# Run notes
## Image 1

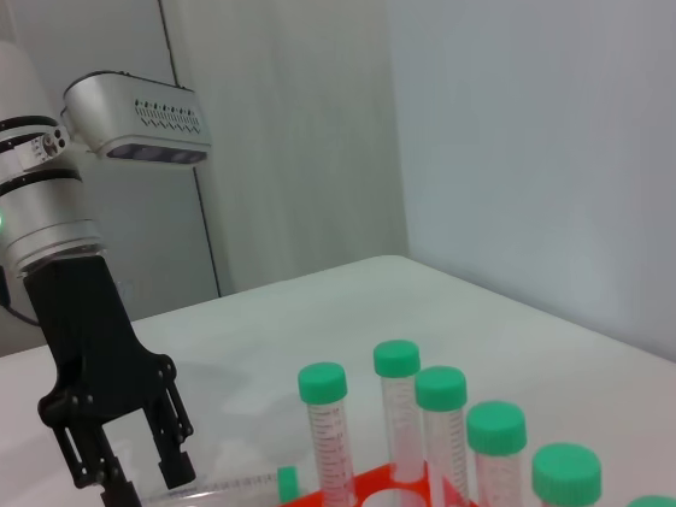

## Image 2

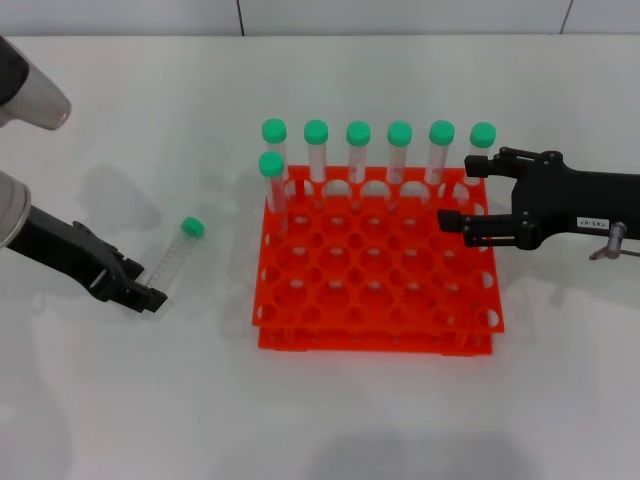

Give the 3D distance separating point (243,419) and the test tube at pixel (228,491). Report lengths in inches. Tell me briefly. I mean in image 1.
Roughly 3.6 inches in a straight line.
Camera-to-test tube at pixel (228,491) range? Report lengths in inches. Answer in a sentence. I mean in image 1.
It's 17.8 inches away.
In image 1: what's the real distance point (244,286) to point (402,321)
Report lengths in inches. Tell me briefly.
Somewhere around 51.2 inches.
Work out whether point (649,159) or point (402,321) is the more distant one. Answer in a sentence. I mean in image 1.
I think point (402,321).
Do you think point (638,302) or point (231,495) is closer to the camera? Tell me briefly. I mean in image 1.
Should be point (231,495).
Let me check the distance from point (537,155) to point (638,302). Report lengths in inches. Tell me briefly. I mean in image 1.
Somewhere around 6.1 inches.
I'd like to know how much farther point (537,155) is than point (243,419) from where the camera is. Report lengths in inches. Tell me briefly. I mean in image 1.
4.3 inches, approximately.
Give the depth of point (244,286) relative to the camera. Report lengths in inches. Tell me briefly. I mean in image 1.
About 76.8 inches from the camera.
